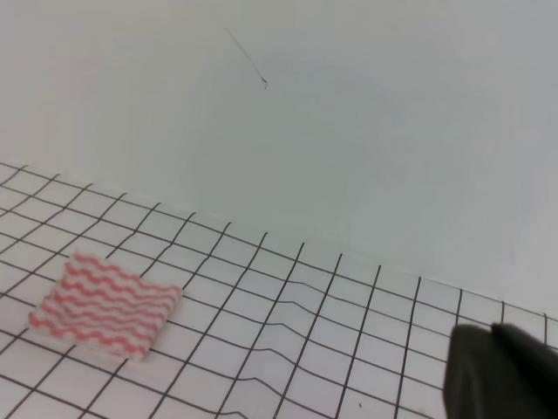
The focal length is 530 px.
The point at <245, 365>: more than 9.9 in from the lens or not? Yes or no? Yes.
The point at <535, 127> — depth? 19.5 in.
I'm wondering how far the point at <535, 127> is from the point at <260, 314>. 12.5 in.
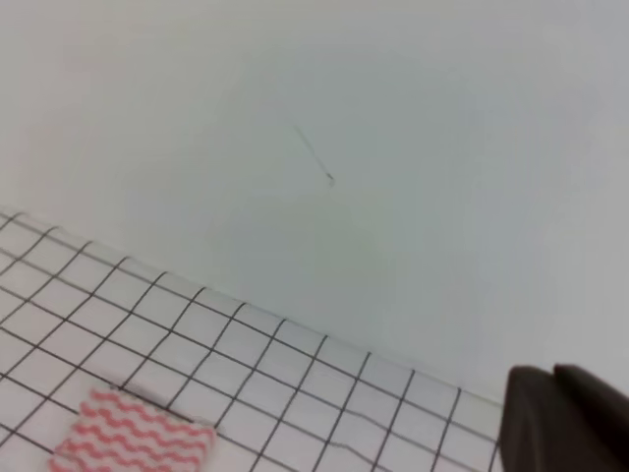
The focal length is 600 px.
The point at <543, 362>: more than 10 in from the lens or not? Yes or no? Yes.
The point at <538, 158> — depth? 17.3 in.
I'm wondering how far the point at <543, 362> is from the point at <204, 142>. 14.8 in.
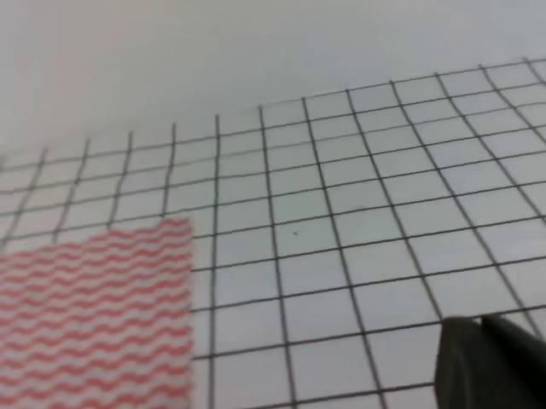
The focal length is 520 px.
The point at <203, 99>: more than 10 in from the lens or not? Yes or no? Yes.
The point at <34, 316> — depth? 15.0 in.
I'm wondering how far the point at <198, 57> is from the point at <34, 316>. 13.1 in.
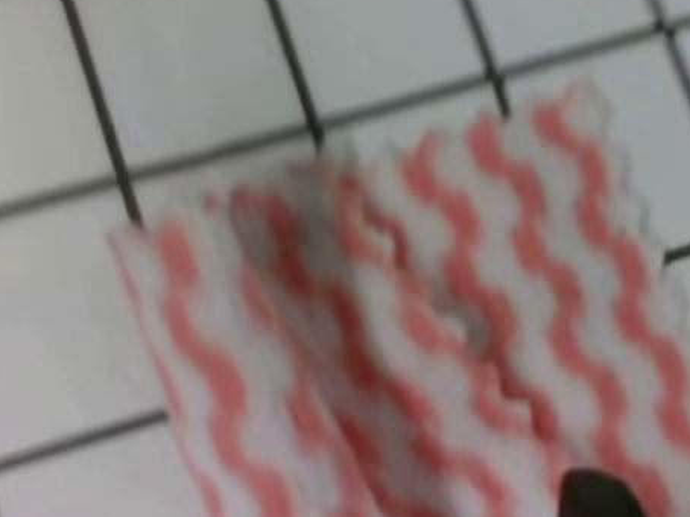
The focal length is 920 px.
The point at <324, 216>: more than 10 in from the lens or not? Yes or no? No.
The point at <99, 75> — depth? 7.8 in.
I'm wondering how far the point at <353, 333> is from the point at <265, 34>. 2.7 in.
